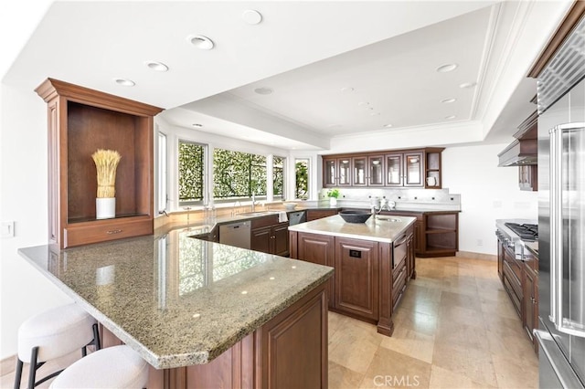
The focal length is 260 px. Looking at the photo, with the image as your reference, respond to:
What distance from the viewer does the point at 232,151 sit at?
4824 mm

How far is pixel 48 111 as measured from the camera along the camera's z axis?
2.05 meters

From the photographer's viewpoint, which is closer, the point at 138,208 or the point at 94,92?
the point at 94,92

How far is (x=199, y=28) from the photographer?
1.32m

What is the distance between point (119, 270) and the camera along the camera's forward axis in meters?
1.45

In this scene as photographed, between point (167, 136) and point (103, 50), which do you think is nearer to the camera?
point (103, 50)

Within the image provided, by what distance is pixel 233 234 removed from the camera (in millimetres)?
3791

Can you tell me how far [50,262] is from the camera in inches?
62.2

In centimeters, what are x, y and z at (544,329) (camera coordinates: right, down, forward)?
(128, 69, 131)

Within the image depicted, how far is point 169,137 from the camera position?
12.0 ft

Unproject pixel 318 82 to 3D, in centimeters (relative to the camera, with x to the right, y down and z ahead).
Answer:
(30, -127, 292)

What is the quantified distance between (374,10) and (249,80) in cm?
103

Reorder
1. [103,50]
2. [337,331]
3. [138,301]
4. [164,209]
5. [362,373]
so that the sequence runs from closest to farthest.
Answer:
[138,301] → [103,50] → [362,373] → [337,331] → [164,209]

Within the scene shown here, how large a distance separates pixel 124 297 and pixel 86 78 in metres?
1.62

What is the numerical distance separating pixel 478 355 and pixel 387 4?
8.80ft

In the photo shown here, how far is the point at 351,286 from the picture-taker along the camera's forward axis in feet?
8.96

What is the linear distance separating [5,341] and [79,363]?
5.18 feet

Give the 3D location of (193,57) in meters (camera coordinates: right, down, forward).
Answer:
(-0.62, -0.86, 1.59)

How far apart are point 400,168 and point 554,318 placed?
4828 mm

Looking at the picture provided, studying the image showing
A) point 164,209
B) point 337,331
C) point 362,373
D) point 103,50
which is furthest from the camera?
point 164,209

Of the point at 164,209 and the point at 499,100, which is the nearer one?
the point at 499,100

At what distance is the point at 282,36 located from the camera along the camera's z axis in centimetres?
139

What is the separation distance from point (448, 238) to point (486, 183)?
1.31 meters
